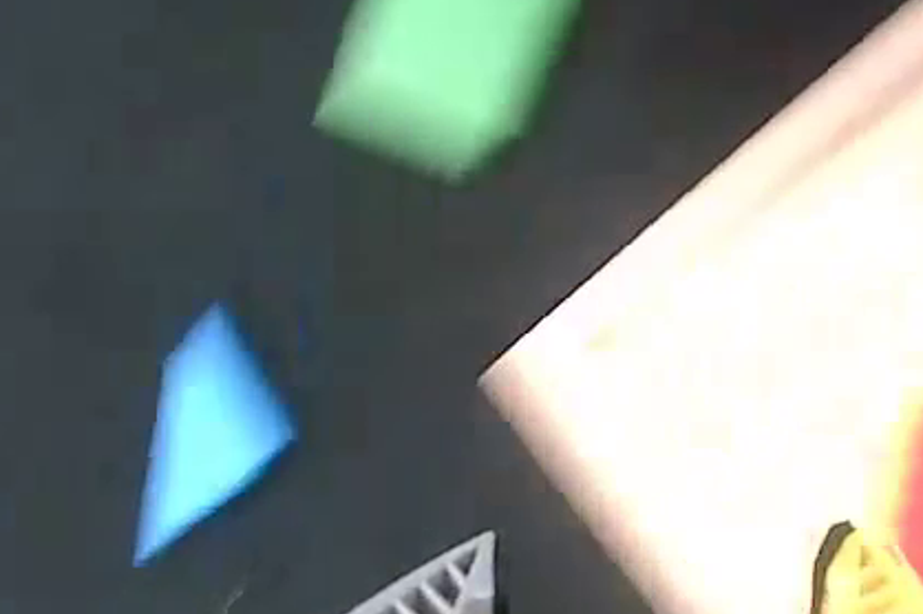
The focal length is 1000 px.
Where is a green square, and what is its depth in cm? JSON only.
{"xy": [453, 36], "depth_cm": 20.2}
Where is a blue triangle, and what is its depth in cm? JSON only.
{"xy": [210, 429], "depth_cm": 21.7}
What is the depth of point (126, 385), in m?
0.226
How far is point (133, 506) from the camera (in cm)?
22.9
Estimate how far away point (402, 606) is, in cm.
11.0
